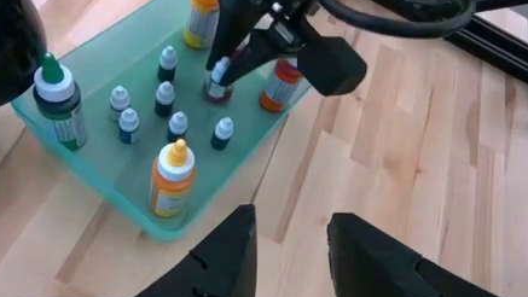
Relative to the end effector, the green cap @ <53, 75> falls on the left.
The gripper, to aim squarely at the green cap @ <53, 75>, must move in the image up.
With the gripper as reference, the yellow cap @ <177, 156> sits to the left.
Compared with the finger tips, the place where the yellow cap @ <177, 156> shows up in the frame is higher.
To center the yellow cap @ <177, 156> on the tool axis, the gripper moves 0.074 metres left and 0.044 metres down.
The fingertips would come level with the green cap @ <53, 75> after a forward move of 0.198 metres.
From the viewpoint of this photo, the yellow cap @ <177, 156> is 0.291 metres away.
